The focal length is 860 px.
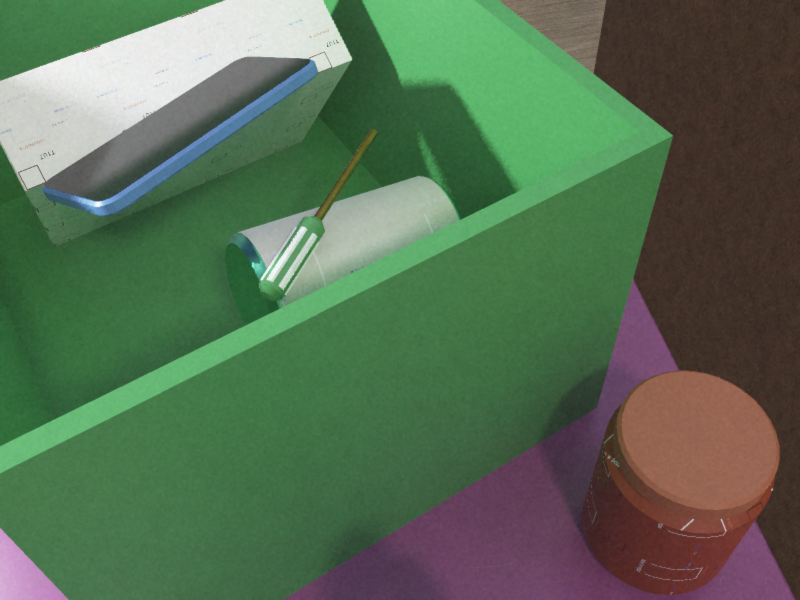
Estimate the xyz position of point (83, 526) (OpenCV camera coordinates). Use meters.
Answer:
(-0.118, 0.084, 0.320)

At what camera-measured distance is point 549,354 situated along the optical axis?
44.5cm

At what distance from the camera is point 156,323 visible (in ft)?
1.921

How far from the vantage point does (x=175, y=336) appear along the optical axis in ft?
1.897

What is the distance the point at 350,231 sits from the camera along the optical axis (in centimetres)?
44.7

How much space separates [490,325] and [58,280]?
0.363 m

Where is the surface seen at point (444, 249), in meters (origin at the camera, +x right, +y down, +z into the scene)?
(0.017, -0.019, 0.329)

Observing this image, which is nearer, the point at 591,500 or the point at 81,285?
the point at 591,500

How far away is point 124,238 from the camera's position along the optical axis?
63.6 centimetres

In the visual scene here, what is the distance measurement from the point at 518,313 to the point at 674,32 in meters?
0.927

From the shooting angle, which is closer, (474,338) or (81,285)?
(474,338)

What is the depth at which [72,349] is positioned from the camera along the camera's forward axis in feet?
1.884

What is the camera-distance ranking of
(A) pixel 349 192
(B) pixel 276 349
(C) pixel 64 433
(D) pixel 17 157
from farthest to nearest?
(A) pixel 349 192, (D) pixel 17 157, (B) pixel 276 349, (C) pixel 64 433

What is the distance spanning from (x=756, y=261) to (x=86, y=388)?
2.765 ft

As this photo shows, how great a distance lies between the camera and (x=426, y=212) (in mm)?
465

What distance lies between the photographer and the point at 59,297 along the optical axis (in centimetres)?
60.3

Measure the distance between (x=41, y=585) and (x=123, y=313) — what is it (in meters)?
0.189
